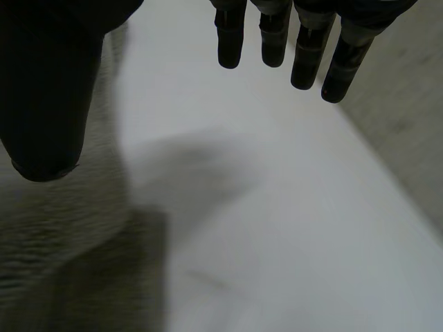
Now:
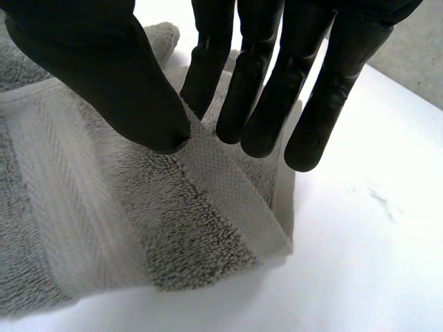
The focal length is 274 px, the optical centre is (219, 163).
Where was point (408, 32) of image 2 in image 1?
out of view
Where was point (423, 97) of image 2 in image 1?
[436, 231]
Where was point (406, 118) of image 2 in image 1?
[421, 262]
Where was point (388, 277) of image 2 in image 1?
out of view
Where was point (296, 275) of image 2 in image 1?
out of view
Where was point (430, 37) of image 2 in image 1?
out of view
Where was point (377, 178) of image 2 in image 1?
out of view
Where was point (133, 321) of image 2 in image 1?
out of view
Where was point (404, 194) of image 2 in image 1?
out of view
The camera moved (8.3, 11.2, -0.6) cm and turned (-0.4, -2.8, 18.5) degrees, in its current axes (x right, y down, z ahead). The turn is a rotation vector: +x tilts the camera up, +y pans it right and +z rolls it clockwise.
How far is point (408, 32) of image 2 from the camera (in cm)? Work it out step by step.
In image 1: out of view, so can't triangulate
Depth ≈ 49.4 cm
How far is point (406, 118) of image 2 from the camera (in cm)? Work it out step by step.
In image 1: (421, 262)
Lens distortion: small
With the camera's turn undone = (421, 262) rotated by (0.4, 2.8, -18.5) degrees = (464, 190)
Shift in y = 190 - 118 = 72 px
Pixels from centre = 190 - 163 = 27 px
Depth = (focal length * move down - pixels from centre * move ahead) / shift = (274 * 11.2 - 27 * (-0.6)) / 72 = (3068.8 - (-16.2)) / 72 = 3085 / 72 = 42.8 cm
